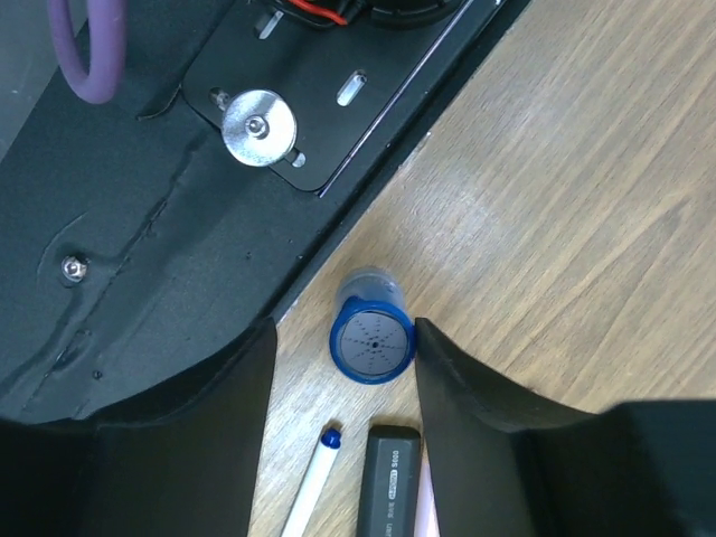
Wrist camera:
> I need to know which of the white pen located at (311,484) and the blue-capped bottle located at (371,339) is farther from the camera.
white pen
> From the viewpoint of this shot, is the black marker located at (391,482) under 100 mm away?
no
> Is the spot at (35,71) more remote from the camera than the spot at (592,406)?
no
